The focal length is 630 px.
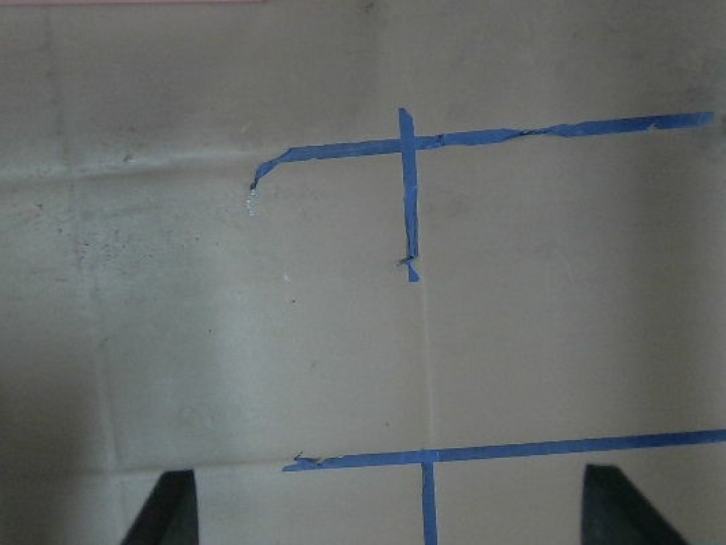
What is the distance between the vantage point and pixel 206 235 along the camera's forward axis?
1.548ft

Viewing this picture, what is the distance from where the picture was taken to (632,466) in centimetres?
50.5

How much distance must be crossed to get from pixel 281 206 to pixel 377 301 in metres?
0.10

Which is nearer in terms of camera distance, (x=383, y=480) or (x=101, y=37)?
(x=101, y=37)

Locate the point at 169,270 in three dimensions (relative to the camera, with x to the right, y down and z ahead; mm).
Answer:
(-147, -2, 476)

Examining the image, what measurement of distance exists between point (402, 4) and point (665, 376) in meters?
0.34

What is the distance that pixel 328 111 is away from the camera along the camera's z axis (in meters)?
0.46

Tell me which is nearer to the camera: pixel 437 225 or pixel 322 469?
pixel 437 225

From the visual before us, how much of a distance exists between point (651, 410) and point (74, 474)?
458 millimetres

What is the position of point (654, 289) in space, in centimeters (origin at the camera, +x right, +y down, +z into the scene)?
(21.9, 1.3, 48.1)

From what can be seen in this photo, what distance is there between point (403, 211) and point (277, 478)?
234 millimetres

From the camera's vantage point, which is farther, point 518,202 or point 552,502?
point 552,502

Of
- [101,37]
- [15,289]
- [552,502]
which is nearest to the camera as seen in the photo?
[101,37]

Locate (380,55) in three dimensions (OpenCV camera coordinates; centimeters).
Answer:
(1.3, -15.7, 45.1)

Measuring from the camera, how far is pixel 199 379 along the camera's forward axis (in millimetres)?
490

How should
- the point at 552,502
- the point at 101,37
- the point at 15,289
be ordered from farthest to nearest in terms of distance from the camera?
the point at 552,502, the point at 15,289, the point at 101,37

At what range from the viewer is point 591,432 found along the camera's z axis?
1.640 feet

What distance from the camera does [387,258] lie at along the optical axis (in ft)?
1.56

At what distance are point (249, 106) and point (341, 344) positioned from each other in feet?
0.63

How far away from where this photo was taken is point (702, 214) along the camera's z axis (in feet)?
1.55

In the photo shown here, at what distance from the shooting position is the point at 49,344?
485 millimetres

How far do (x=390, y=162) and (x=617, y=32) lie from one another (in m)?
0.19

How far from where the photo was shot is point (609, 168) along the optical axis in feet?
1.53
